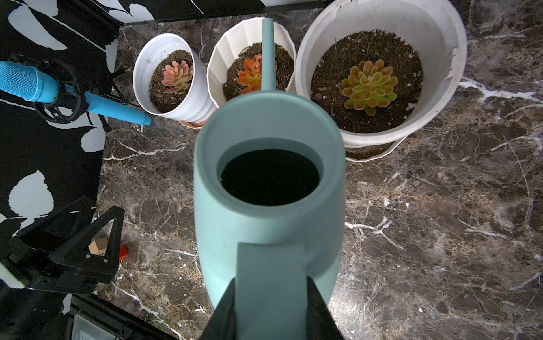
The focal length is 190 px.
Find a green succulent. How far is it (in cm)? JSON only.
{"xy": [368, 85], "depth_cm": 23.3}
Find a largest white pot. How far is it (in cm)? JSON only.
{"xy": [427, 21], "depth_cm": 20.7}
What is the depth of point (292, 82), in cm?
25.0
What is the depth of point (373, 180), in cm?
33.2
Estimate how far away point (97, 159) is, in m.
0.56
